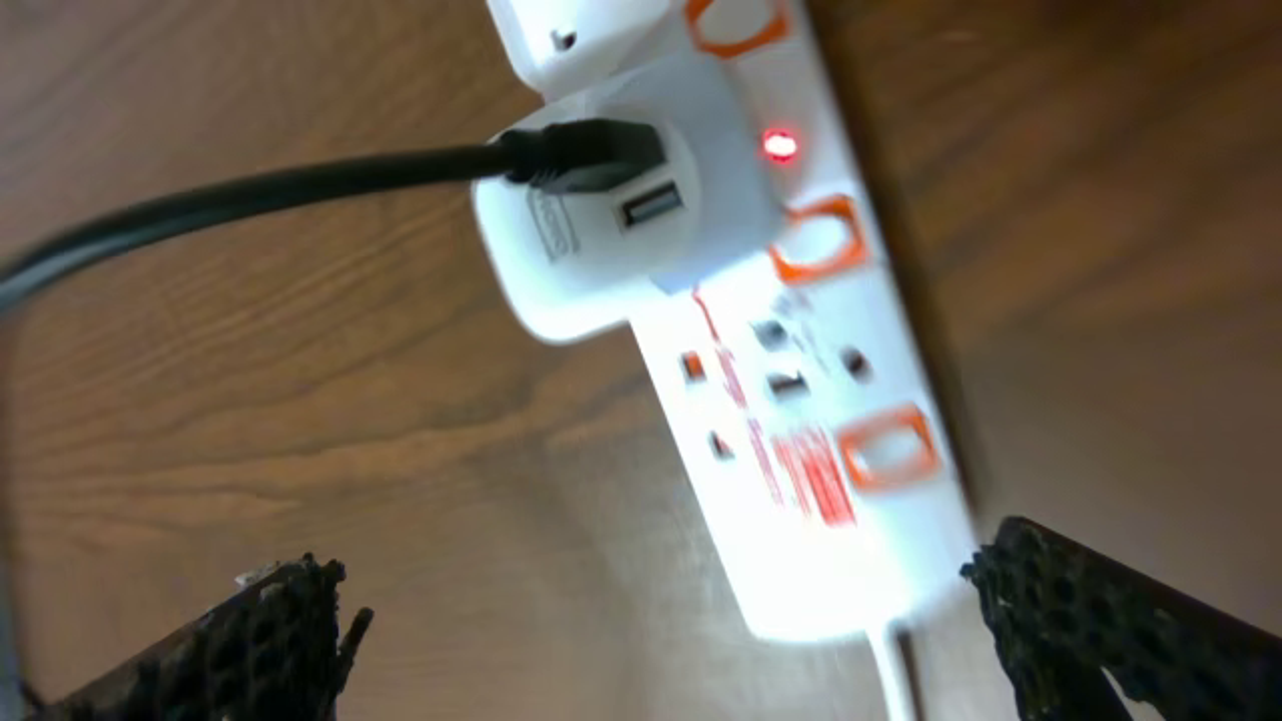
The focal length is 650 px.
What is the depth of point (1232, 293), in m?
0.14
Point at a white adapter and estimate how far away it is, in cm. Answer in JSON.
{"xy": [597, 251], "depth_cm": 13.8}
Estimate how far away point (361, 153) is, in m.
0.23
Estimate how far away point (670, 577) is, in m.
0.22
